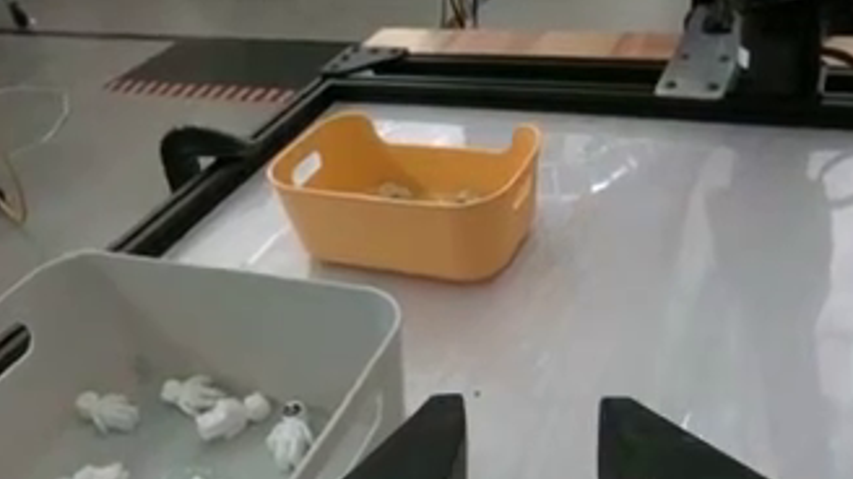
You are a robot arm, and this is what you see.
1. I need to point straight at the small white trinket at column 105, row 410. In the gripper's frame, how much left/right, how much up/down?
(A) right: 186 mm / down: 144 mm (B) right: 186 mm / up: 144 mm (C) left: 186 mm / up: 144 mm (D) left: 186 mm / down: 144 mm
(D) left: 186 mm / down: 144 mm
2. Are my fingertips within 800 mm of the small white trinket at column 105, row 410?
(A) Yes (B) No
(A) Yes
